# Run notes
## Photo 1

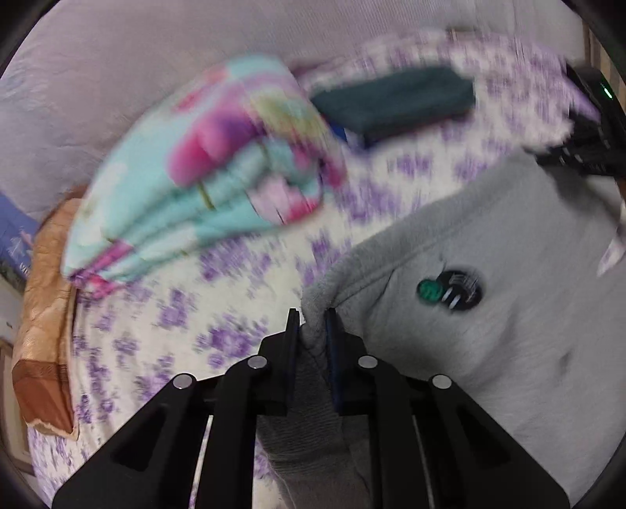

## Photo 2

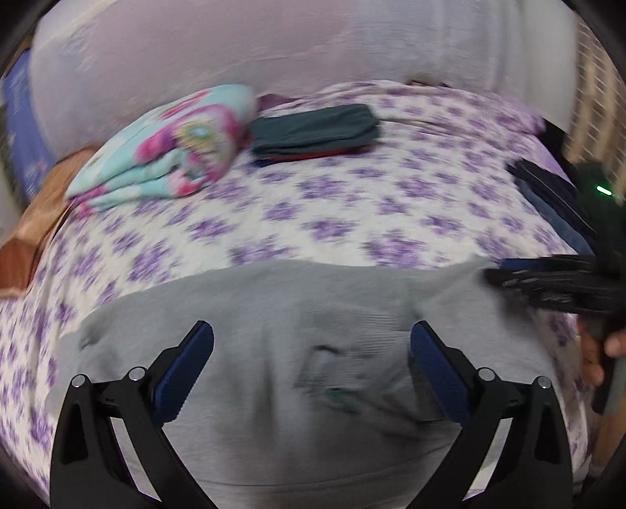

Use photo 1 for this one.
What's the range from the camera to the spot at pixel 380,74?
326 millimetres.
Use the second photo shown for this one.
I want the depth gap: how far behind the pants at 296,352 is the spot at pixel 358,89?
350 millimetres.
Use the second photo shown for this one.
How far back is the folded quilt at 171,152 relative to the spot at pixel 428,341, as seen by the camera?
235 millimetres.
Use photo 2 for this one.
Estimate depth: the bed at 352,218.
319 millimetres.
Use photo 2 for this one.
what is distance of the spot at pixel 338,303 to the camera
227 millimetres.
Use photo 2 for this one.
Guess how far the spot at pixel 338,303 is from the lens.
227 millimetres.
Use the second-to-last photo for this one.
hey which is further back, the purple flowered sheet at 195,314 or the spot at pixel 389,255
The purple flowered sheet at 195,314.
